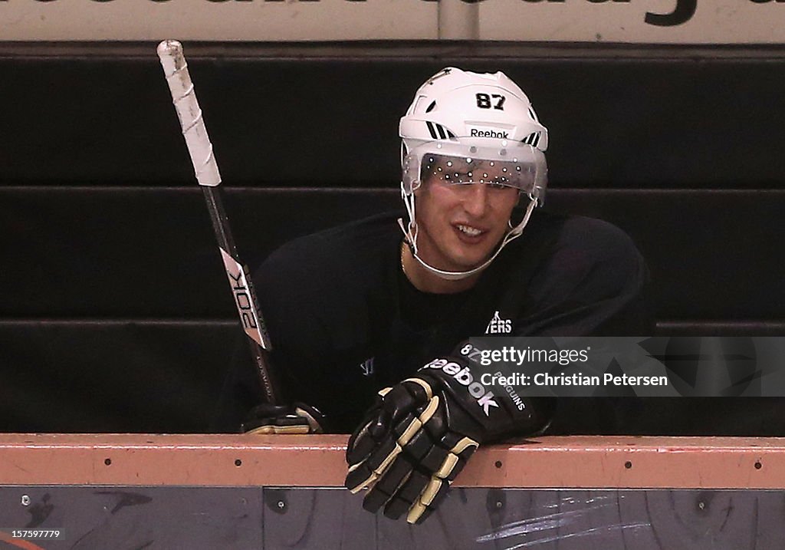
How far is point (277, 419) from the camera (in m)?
12.43
